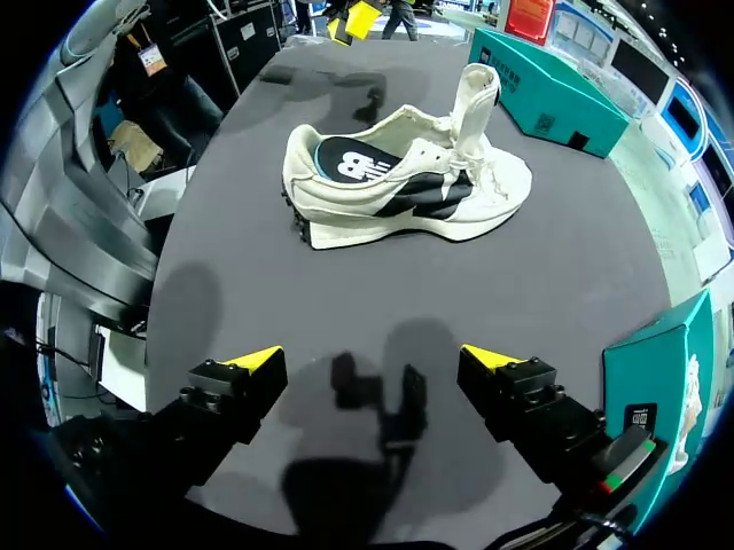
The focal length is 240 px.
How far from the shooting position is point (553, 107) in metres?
0.278

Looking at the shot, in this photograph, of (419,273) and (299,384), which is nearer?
(299,384)

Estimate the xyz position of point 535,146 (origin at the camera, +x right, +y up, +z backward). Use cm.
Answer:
(30.5, 22.1, -34.2)

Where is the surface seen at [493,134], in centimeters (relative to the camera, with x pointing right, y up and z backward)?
(21.5, 22.9, -34.8)

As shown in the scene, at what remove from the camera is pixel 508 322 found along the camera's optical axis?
0.732 ft

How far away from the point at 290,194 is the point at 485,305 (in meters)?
0.223

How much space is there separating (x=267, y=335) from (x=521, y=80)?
0.587m

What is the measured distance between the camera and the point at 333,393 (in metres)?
0.202

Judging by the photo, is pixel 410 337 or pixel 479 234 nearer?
pixel 410 337

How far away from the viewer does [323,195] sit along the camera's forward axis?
198mm

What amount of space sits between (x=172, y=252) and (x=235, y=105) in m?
0.393

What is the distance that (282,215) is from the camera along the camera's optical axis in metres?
0.281

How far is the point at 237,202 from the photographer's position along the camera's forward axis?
29.5 cm

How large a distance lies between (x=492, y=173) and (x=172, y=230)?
44.2cm

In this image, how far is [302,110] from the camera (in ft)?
1.253

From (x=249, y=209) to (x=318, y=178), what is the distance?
156 millimetres

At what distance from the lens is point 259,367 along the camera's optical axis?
0.269 feet

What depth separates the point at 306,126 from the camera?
0.586 ft

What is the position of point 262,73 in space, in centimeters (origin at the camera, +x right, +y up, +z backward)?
(-32.5, 56.1, -50.0)

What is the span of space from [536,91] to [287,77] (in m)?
0.576

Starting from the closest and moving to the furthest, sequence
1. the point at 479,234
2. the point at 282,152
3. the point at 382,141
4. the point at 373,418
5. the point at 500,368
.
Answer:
the point at 500,368
the point at 373,418
the point at 382,141
the point at 479,234
the point at 282,152

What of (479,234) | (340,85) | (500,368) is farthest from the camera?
(340,85)

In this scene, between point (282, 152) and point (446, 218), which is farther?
point (282, 152)
